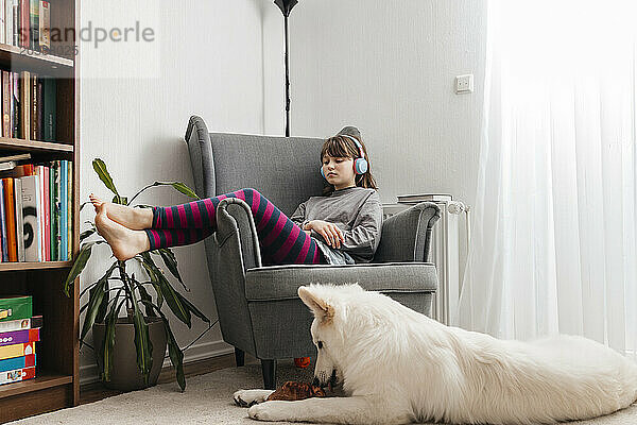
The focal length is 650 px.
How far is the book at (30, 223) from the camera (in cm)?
204.5
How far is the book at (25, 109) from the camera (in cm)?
212.5
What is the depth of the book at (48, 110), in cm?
219.1
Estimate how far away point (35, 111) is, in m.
2.15
